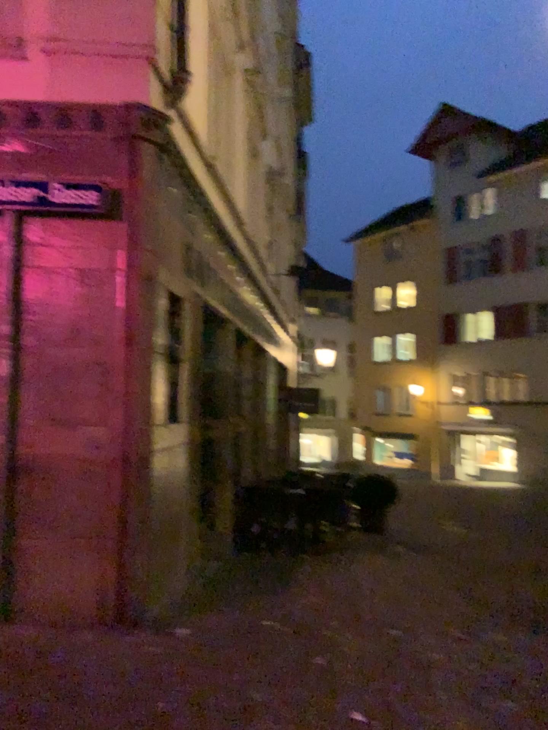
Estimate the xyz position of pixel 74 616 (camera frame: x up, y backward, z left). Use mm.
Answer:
(-1627, -3812, 1247)

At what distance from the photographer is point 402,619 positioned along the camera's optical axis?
4.05 metres

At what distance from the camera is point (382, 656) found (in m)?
3.60

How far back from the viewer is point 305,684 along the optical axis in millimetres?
3012

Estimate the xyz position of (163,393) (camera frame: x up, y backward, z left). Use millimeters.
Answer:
(-246, -4098, 744)

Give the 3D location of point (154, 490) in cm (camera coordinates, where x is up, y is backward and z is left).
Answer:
(-88, -402, 79)

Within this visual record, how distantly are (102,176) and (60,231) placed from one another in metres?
0.47

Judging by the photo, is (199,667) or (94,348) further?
(94,348)

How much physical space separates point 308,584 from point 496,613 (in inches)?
52.8

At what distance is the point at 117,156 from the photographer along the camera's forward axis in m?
4.12

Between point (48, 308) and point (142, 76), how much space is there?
1775 mm

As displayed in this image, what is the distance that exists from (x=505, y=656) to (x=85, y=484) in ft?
9.16

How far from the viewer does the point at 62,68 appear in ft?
13.7

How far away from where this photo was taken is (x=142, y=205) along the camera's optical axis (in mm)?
4168

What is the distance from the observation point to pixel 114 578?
3920 millimetres

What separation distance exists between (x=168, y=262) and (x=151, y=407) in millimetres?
1023

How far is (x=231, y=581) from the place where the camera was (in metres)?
4.59

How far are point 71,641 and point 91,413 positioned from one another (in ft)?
4.47

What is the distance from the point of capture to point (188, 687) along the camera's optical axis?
288 centimetres
